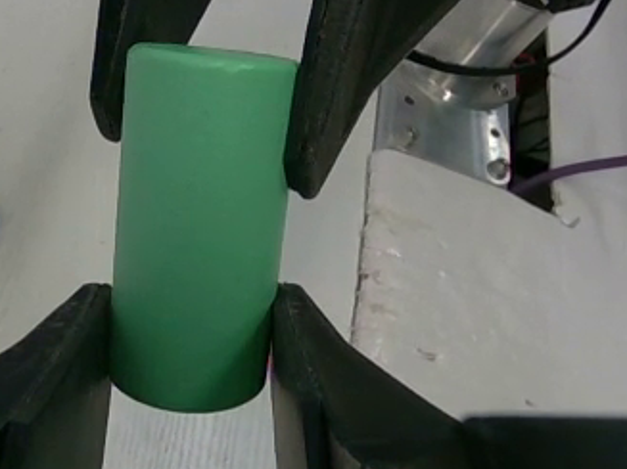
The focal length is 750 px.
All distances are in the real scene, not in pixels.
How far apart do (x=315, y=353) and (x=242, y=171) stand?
0.107 feet

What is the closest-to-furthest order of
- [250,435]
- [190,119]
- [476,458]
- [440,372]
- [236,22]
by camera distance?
[476,458], [190,119], [250,435], [440,372], [236,22]

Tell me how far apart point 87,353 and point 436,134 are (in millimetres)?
367

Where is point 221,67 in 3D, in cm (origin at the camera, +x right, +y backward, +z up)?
(-1.4, -11.4, 2.6)

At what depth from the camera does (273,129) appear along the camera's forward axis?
0.122 metres

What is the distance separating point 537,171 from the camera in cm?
50.0

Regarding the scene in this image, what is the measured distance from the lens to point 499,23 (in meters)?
0.452

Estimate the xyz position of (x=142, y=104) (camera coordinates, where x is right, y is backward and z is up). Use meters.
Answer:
(-0.028, -0.118, 0.021)

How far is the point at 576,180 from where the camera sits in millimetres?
507

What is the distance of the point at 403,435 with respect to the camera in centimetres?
7.7

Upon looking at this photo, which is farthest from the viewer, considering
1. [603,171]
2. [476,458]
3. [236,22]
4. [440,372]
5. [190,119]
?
[603,171]

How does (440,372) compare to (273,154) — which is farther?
(440,372)

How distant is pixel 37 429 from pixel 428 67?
416 millimetres

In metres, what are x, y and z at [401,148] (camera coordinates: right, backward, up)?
(0.051, -0.449, 0.051)

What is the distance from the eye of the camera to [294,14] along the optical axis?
0.476 metres

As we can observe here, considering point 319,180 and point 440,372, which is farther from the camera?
point 440,372

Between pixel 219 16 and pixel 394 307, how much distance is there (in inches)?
8.06

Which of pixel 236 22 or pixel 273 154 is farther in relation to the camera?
pixel 236 22

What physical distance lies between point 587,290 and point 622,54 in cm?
24.0

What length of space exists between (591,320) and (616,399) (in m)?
0.046

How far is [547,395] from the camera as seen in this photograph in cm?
41.2

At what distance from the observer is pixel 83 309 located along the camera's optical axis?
0.126m

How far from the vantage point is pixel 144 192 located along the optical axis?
0.121 meters
